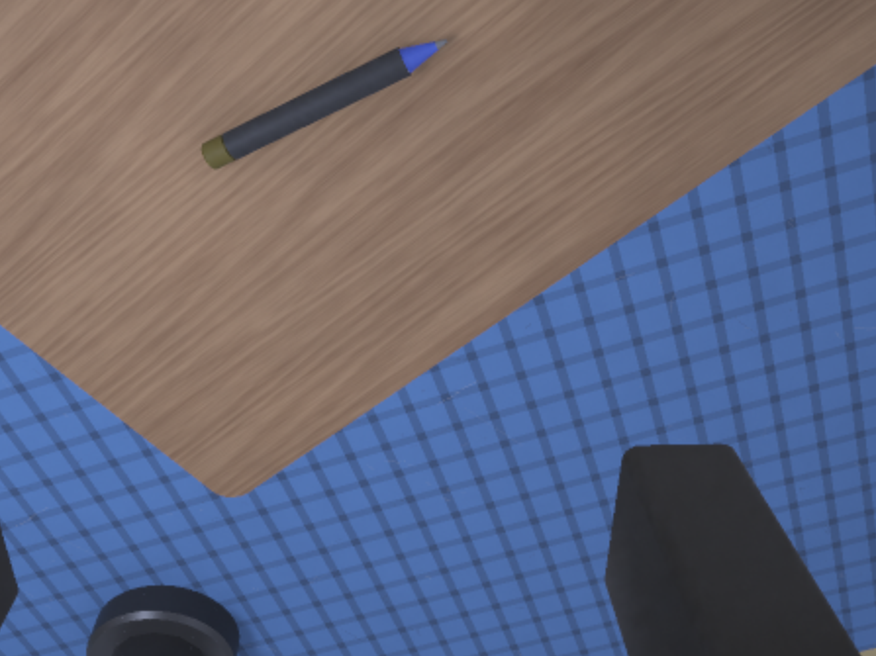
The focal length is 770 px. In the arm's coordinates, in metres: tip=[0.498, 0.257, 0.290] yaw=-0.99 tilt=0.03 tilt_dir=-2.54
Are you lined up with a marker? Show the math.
Marker: at (316, 104)
Where the gripper would land: (362, 45)
Offset right in the image ≈ -0.019 m
Offset up in the image ≈ -0.022 m
Image right, in the arm's axes = (cos(yaw), sin(yaw)) = (cos(-0.99), sin(-0.99)) = (0.549, -0.836)
Image up, in the arm's axes = (-sin(yaw), cos(yaw)) = (0.836, 0.549)
Move = offset right · image right + offset up · image up = -0.019 · (0.549, -0.836) + (-0.022) · (0.836, 0.549) = (-0.029, 0.004) m
Goal = tip + move = (0.498, 0.257) + (-0.029, 0.004) = (0.469, 0.261) m
Distance to move = √((-0.029)² + 0.004²) = 0.029 m
Lined up (within 0.02 m)? 0.029 ≥ 0.02, so no
